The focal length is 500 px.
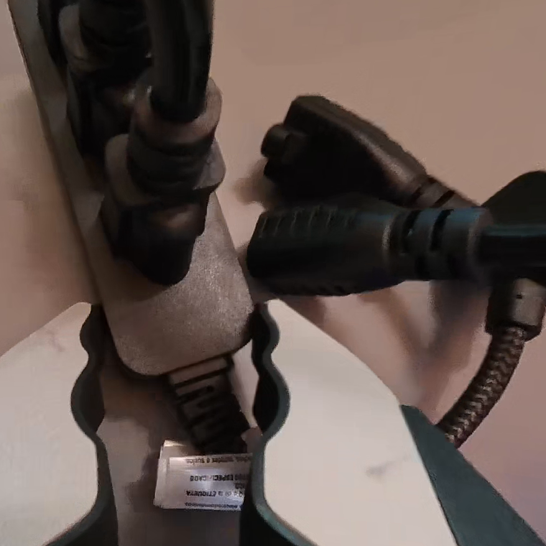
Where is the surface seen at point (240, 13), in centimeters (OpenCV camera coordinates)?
(-1.6, -9.8, 20.9)

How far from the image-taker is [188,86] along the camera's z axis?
7.6 centimetres

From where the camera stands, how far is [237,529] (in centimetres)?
14.9

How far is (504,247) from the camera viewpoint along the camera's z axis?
0.123 meters

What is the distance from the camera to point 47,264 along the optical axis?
157 mm

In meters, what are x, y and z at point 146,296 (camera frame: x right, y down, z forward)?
(-0.033, 0.006, 0.122)

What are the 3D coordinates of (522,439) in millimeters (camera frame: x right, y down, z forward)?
(84, 60, 188)

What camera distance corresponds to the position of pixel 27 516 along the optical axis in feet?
0.204

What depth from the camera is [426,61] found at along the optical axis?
227mm

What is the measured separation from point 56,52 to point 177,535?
5.62 inches

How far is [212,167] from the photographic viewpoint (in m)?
0.101

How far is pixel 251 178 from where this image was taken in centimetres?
18.9

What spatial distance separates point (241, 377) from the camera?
0.161 metres
